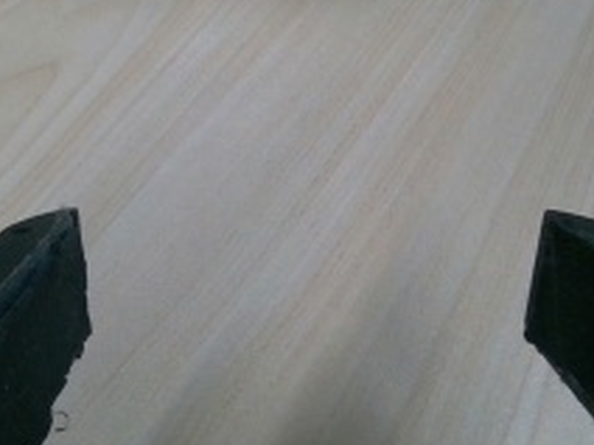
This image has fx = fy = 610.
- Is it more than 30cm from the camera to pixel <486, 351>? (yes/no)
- no
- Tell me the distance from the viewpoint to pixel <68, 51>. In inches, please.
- 7.0in
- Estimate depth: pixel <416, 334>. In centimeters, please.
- 14.7cm
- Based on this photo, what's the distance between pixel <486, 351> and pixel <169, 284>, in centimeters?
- 7.7cm
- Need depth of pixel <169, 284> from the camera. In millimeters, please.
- 147mm
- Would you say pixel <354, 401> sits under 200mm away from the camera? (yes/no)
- yes
